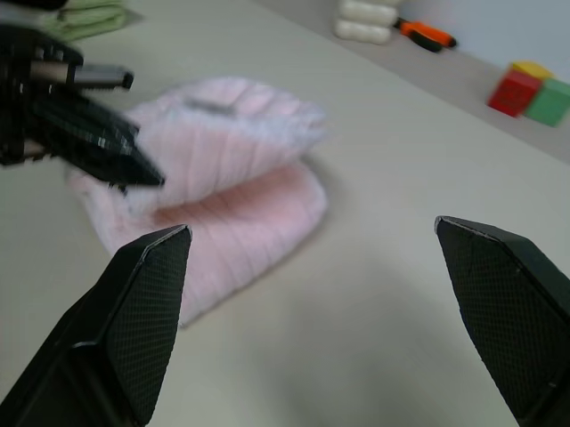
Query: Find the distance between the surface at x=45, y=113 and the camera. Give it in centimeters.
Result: Approx. 15.1 centimeters.
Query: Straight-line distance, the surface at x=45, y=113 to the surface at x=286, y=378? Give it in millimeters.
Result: Approx. 168 millimeters.
